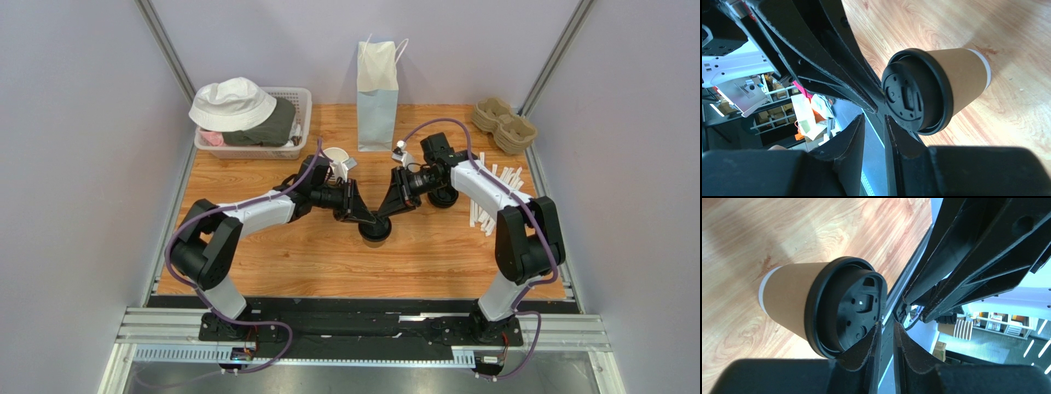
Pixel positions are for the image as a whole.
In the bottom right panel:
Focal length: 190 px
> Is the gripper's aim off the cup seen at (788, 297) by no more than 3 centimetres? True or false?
False
